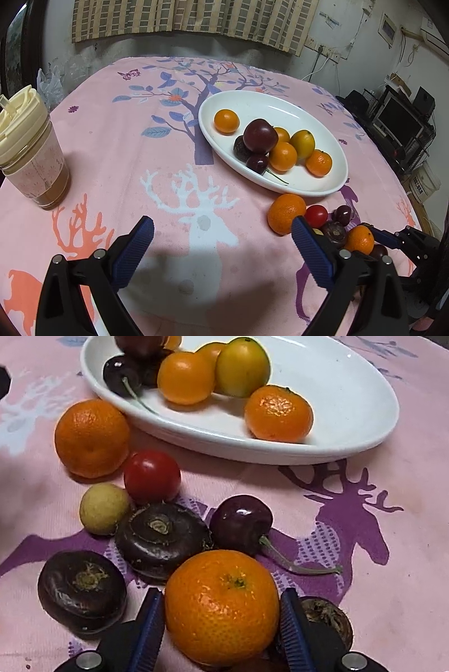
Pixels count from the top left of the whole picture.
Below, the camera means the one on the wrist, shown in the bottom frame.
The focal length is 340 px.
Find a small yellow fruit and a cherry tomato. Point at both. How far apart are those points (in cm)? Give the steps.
Small yellow fruit: at (104, 508), depth ≈ 15.0 cm
Cherry tomato: at (152, 476), depth ≈ 16.1 cm
Gap in the image plane ≈ 2.6 cm
Depth gap = 16.1 − 15.0 = 1.1 cm
Distance = √(gap in the image plane² + depth gap²) = √(2.6² + 1.1²) = 2.8 cm
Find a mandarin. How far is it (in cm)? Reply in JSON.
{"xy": [221, 607], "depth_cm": 11.0}
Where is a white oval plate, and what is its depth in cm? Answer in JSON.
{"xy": [353, 394], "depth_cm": 27.2}
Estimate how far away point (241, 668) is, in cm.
10.2
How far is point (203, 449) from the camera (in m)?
0.181
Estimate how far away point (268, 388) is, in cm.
20.0
